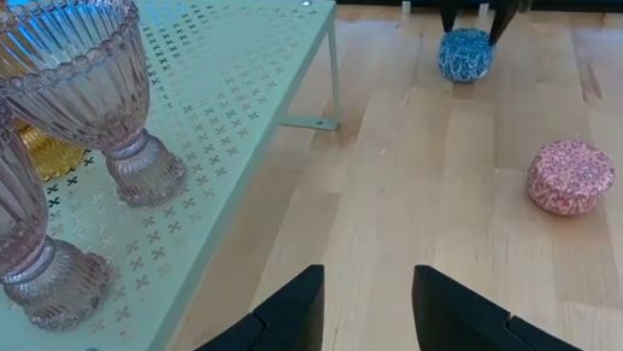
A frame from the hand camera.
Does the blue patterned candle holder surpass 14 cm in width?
nope
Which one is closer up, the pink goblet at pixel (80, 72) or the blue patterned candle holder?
pink goblet
